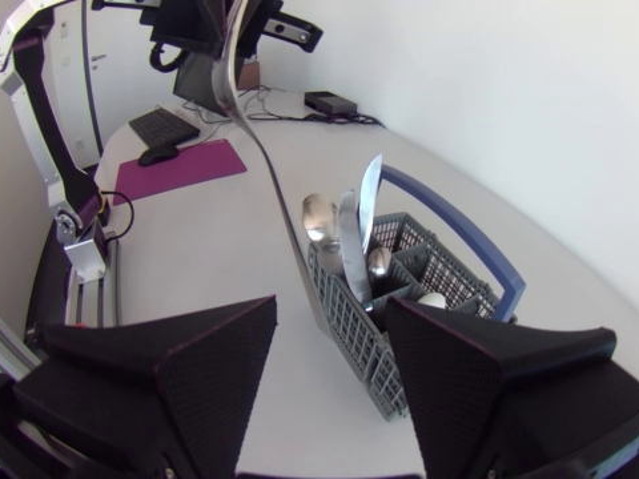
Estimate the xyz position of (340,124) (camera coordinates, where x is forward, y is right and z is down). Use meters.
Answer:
(1.043, 0.072, -0.418)

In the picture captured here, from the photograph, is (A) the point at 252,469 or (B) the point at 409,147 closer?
(A) the point at 252,469

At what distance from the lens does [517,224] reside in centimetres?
62.1

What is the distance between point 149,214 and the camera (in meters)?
0.57

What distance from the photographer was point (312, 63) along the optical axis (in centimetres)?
137.0

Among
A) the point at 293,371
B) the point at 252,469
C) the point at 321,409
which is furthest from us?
the point at 293,371

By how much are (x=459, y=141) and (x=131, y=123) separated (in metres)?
1.25

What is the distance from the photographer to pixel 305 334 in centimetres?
38.9

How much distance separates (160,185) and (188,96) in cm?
63.8

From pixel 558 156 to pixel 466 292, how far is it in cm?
50.5

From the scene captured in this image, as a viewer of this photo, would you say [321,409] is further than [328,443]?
Yes

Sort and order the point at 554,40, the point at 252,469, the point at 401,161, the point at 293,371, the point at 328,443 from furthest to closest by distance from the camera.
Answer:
the point at 401,161 → the point at 554,40 → the point at 293,371 → the point at 328,443 → the point at 252,469

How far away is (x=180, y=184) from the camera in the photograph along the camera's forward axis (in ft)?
2.18

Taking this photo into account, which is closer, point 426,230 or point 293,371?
point 293,371

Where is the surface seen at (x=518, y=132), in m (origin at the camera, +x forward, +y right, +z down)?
(0.610, 0.501, -0.267)

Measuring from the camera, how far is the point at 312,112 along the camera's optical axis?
1.15 metres

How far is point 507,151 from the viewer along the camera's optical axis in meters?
0.66

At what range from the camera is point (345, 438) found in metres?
0.28

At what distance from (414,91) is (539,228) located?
0.58m

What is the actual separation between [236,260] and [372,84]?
35.58 inches

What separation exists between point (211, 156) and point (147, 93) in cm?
206.6

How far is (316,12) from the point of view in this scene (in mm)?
1195

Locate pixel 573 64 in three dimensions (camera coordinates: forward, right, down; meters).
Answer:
(0.405, 0.560, -0.384)
